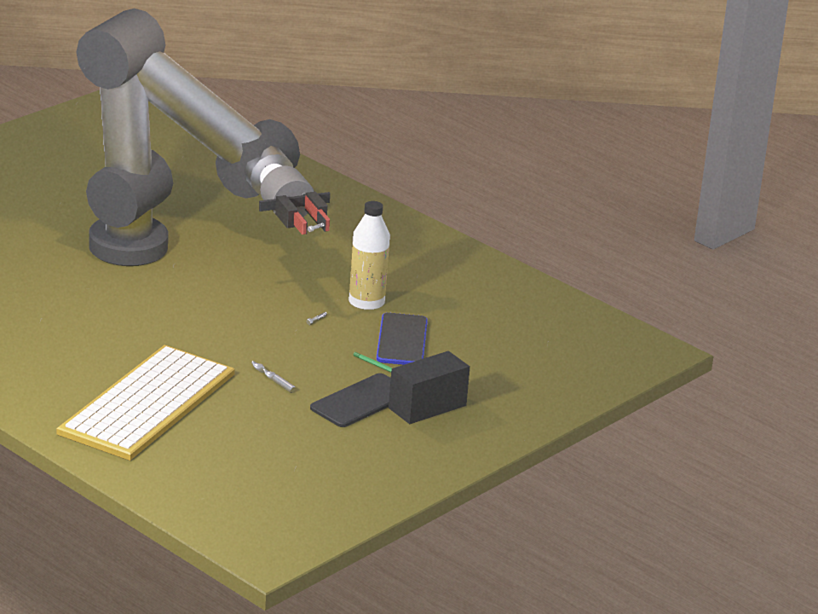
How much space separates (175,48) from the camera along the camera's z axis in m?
7.318

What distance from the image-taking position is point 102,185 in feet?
14.961

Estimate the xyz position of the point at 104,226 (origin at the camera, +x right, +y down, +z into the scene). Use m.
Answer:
(-0.511, -0.135, 4.651)

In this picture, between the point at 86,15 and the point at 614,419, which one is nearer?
the point at 614,419

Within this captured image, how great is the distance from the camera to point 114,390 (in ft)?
13.859

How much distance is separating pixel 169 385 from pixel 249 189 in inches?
20.09

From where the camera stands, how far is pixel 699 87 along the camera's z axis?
7387mm

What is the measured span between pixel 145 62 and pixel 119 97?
7.1 centimetres

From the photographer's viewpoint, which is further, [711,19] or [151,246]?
[711,19]

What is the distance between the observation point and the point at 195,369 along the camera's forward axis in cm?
430.3

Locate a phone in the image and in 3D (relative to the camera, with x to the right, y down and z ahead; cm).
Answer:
(401, 338), at (-1.2, 5.1, 444.5)

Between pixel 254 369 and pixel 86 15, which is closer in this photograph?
pixel 254 369

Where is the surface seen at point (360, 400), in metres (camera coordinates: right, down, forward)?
(-0.075, 0.144, 4.269)

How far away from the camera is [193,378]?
4274mm

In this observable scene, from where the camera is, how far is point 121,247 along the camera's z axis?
15.061 feet

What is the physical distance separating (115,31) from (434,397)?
796 mm

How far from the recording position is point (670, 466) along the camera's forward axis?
5.824m

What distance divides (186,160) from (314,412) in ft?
2.884
